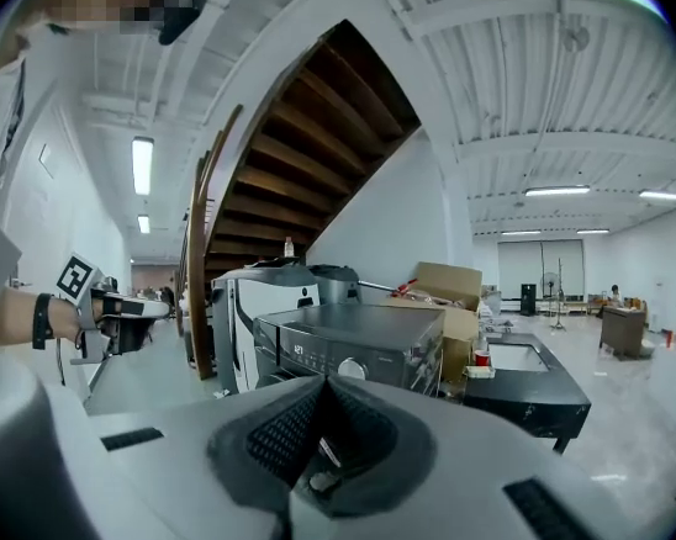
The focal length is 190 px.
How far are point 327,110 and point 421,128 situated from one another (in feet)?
3.384

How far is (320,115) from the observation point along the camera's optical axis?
3.870 ft

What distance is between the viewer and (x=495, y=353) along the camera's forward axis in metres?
0.819

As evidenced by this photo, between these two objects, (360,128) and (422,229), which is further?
(422,229)

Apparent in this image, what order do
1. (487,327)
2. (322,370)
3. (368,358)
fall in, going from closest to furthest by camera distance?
(368,358), (322,370), (487,327)

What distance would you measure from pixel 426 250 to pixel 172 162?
3.091m

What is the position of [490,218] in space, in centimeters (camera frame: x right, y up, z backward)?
(375.5, 131.8, -388.2)

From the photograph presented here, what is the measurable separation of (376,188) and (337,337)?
1.803 metres

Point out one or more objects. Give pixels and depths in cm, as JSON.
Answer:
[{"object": "dial", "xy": [355, 369], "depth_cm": 34.9}]

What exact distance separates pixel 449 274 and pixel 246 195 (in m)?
1.842

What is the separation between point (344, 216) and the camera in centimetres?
208.2

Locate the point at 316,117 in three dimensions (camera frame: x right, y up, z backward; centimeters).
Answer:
(-15.1, 114.9, -120.3)

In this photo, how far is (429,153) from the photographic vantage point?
1.573 metres

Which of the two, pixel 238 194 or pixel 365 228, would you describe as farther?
pixel 365 228

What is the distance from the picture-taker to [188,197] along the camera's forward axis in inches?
98.48

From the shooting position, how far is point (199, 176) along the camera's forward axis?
1530 mm

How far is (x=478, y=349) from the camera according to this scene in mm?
766

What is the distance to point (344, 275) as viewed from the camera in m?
1.617
